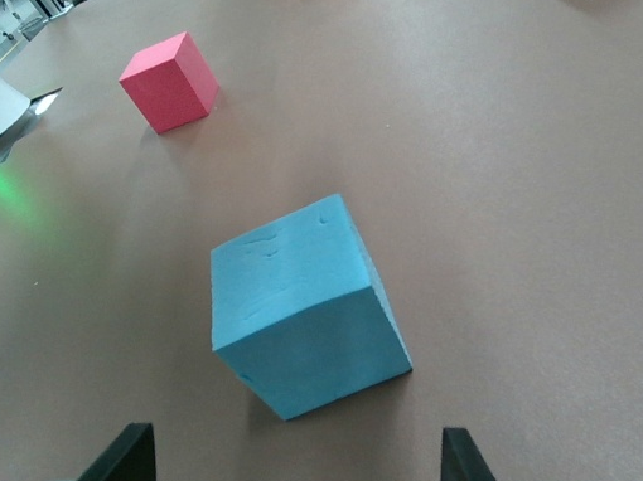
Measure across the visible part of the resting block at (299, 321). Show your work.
Actual span: about 8.1 cm
Edges: (260, 227), (332, 401)
Span in pixels = sqrt((332 - 260)^2 + (401 - 227)^2) = 188 px
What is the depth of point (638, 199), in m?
0.23
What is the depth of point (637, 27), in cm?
31.7
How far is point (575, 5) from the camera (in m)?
0.36
